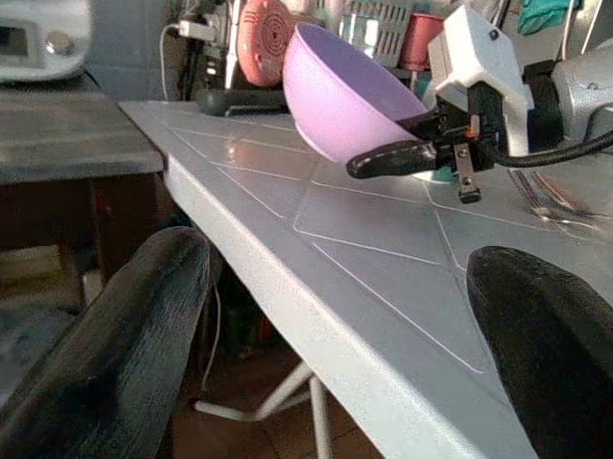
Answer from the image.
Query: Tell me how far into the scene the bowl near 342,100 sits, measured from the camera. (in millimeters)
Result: 274 millimeters from the camera.
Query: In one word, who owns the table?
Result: Unknown
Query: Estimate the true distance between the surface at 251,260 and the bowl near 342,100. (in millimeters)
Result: approx 125 millimeters
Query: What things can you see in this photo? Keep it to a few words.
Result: Bowl, table, robot grippers, forks, cable
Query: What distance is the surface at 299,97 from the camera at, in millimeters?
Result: It's 302 millimeters away.
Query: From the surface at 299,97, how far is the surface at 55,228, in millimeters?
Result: Around 283 millimeters.
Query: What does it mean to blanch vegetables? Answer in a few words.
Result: Boil briefly, then chill quickly
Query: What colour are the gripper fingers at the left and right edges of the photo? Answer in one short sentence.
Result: The gripper fingers are black.
